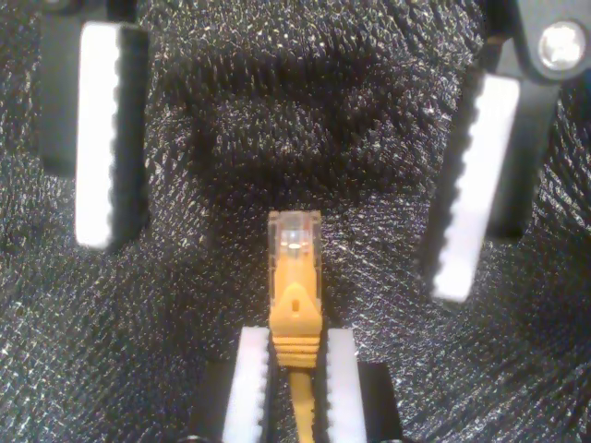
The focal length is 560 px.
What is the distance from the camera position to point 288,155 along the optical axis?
16.65 inches

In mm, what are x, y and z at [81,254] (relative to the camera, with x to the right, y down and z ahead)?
(-163, 26, 418)

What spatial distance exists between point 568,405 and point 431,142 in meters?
0.211

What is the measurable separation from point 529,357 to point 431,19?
0.262 meters

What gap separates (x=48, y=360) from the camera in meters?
0.412

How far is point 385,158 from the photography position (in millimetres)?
424

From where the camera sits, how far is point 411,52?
431 mm

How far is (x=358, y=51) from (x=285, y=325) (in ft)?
1.137

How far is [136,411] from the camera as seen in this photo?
0.405 metres

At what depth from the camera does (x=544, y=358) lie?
407 millimetres

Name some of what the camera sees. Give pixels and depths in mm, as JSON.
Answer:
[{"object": "plug", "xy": [295, 239], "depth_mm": 124}]

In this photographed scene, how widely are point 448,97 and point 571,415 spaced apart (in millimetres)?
246

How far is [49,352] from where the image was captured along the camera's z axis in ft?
1.353

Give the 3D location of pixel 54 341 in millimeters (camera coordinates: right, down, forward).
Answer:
(-181, 89, 413)

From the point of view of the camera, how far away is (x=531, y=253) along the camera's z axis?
1.370 ft
